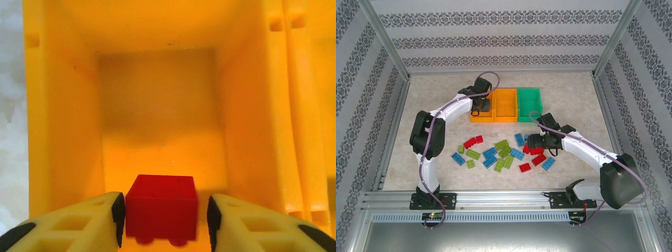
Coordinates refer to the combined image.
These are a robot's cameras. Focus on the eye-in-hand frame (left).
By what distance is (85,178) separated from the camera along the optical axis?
5.03 inches

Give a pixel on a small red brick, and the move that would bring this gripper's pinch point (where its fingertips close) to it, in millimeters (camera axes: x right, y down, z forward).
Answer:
(162, 209), offset (-2, 0, -7)

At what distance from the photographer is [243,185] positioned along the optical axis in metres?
0.132

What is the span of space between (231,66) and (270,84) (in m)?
0.048

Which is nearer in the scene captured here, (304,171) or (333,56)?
(304,171)

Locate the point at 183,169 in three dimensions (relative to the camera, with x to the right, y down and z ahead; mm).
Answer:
(15, 33, 165)

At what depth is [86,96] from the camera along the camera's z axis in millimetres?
138

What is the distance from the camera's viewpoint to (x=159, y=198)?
8.7 centimetres

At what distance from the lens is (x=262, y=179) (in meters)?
0.106

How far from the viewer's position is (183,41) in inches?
6.19

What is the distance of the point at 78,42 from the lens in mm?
126

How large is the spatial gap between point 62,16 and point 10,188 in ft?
0.468

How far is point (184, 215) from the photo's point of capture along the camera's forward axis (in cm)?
8.6

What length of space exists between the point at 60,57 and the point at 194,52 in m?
0.104

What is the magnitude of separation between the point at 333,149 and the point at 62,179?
0.199 metres

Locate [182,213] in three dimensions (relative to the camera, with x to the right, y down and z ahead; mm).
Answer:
(8, 36, 86)

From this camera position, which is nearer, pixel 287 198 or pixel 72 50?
pixel 287 198
